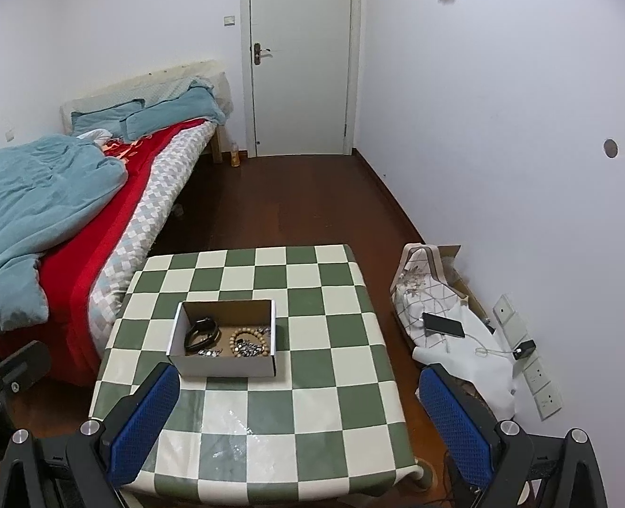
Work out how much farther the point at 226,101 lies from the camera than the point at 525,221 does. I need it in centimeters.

Behind the point at 525,221, at a greater camera distance, sits the point at 226,101, by 135cm.

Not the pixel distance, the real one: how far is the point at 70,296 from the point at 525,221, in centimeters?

From the point at 70,296 to the point at 525,221 it is 129cm.

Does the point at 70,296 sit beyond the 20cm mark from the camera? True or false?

True

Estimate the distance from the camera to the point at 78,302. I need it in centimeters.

The distance from the camera to the point at 78,302 comes out to 52cm.

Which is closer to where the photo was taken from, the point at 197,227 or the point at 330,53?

Between the point at 197,227 and the point at 330,53, the one more in the foreground is the point at 197,227.

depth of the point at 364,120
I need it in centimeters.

The point at 364,120 sits 219cm from the camera.

